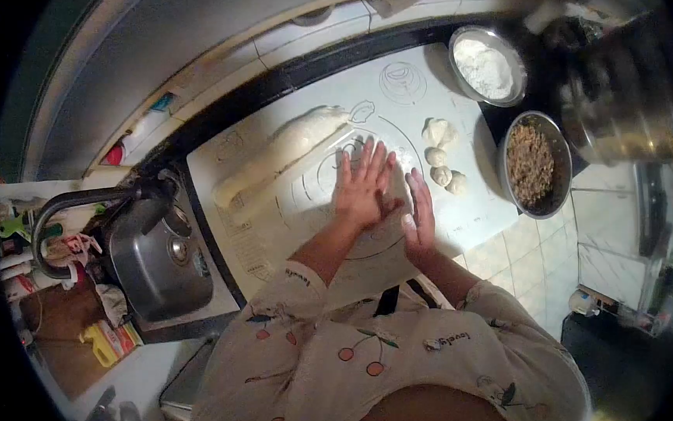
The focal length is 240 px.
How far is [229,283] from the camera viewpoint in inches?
19.43

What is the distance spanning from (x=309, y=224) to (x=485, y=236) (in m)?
0.379

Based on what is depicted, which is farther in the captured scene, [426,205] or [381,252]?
[381,252]

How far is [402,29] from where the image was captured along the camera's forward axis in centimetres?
34.9

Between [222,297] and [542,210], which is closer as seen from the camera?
[542,210]

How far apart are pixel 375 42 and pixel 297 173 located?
1.001 feet

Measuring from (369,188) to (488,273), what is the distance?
129.5cm

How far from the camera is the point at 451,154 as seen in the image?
1.409ft

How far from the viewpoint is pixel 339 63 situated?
0.409 meters

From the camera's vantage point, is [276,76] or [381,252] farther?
[381,252]

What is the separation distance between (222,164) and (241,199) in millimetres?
87

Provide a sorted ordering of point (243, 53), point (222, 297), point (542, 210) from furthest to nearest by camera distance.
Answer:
point (222, 297) → point (542, 210) → point (243, 53)

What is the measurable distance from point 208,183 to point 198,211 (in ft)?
0.242

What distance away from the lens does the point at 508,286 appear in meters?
1.215

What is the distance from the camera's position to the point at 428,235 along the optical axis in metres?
0.346

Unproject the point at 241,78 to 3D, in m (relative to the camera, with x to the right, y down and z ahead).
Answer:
(-0.176, -0.233, 0.358)

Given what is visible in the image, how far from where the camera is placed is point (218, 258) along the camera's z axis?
49.3cm

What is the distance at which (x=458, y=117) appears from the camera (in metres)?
0.422

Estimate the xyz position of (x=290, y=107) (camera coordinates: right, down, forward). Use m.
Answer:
(-0.096, -0.206, 0.443)

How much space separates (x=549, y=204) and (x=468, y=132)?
0.255 metres

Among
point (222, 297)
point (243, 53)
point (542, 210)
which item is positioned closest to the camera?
point (243, 53)

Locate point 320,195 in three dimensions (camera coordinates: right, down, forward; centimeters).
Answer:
(-3.2, -2.8, 45.9)

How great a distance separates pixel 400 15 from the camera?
309 mm
